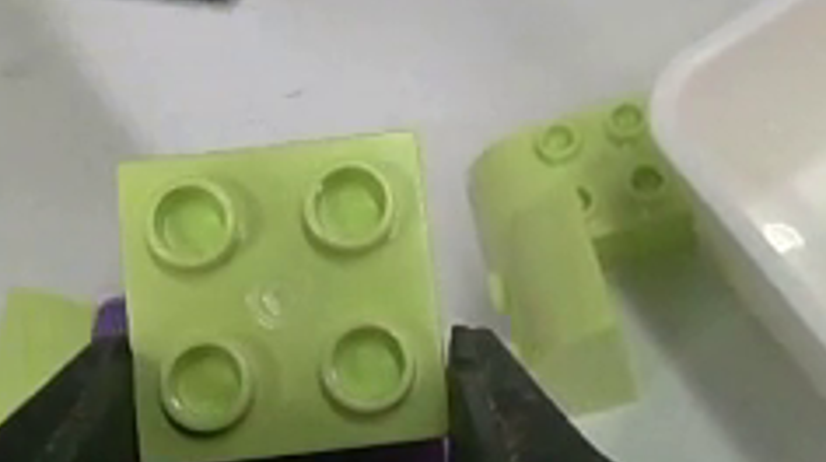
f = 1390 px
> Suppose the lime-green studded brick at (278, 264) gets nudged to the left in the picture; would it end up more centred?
no
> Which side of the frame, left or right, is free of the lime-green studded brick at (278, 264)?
right
